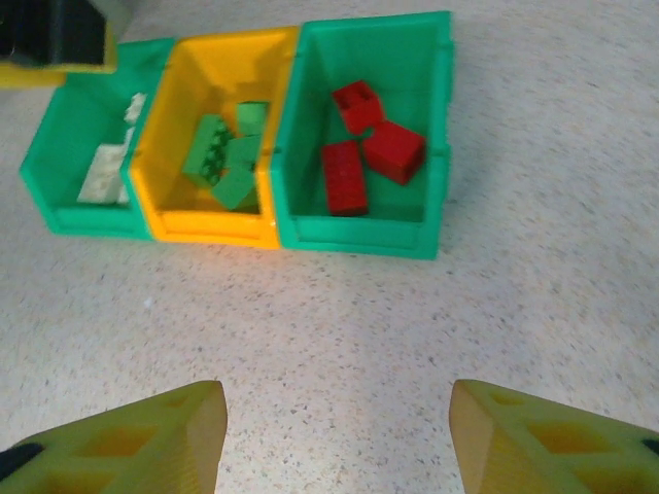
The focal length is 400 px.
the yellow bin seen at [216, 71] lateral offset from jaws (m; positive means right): -0.113
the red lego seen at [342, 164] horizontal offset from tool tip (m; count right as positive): +0.007
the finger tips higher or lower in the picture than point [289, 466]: higher
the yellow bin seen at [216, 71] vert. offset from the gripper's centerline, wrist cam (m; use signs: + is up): +0.057
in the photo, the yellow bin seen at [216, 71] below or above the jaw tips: above
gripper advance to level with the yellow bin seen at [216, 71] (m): 0.353
